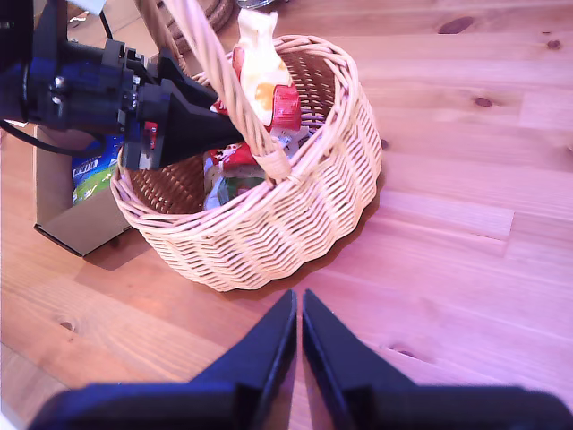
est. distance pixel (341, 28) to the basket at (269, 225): 39.1 centimeters
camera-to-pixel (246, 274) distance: 31.2 centimeters
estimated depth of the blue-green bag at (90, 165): 51.1 centimeters
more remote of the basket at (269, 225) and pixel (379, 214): pixel (379, 214)
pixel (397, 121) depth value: 42.4 centimeters
